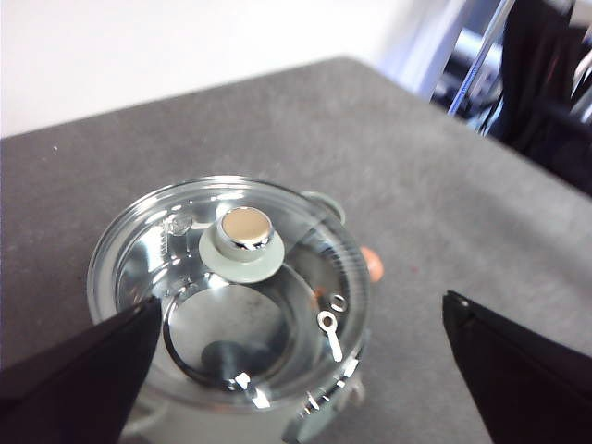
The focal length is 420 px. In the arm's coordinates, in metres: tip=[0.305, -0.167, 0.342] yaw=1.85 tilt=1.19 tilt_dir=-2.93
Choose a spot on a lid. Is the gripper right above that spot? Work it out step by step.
Lid: at (230, 278)
Spot straight below the gripper: below the picture
Error right in the picture ≈ -0.030 m
Error up in the picture ≈ 0.135 m
Picture right, in the arm's axes = (cos(yaw), sin(yaw)) = (cos(1.85), sin(1.85)) = (-0.276, 0.961)
Picture up, in the arm's axes = (-sin(yaw), cos(yaw)) = (-0.961, -0.276)
Move = error right * picture right + error up * picture up = -0.030 * (-0.276, 0.961) + 0.135 * (-0.961, -0.276) = (-0.121, -0.066) m
New position = tip + move = (0.305, -0.167) + (-0.121, -0.066) = (0.184, -0.233) m
Distance to move = sqrt((-0.121)^2 + (-0.066)^2) = 0.138 m
Lined up (within 0.02 m)? 0.138 >= 0.02, so no
